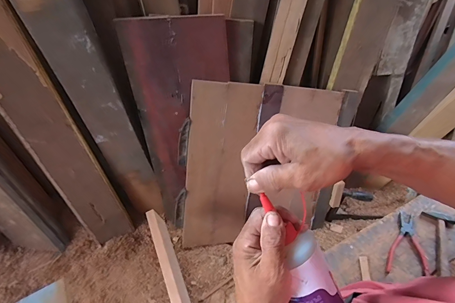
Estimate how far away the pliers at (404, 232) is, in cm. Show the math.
Opposite edges: (401, 211), (429, 275)
Actual size parallel to the image plane ~ 19.7 cm
Size in the image = sqrt((429 - 401)**2 + (275 - 211)**2) = 70 px
Focal length ~ 290 px
Distance from the camera = focal length * actual size / size in the image = 290 * 19.7 / 70 = 81.6 cm
